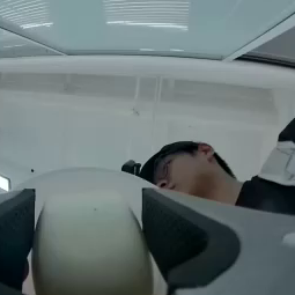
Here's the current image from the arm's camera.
Work out whether the spot at (23, 24) or the spot at (196, 98) is the more distant one. -> The spot at (196, 98).
How far into the scene is the spot at (215, 77), counting from the camera? -> Around 181 centimeters.
Estimate the distance between the camera and the spot at (215, 119). -> Around 233 centimeters.
What's the z-distance of the spot at (218, 96) from the camera? -> Around 224 centimeters.
How much distance separates the camera from the spot at (125, 94)? -> Around 228 centimeters.
The spot at (218, 96) from the spot at (185, 120), distance? -> Around 52 centimeters.
camera to the spot at (185, 120) distance pls -> Around 235 centimeters.
If I drew a straight line from the spot at (196, 98) to the spot at (215, 119), how long would it be? -> Around 38 centimeters.
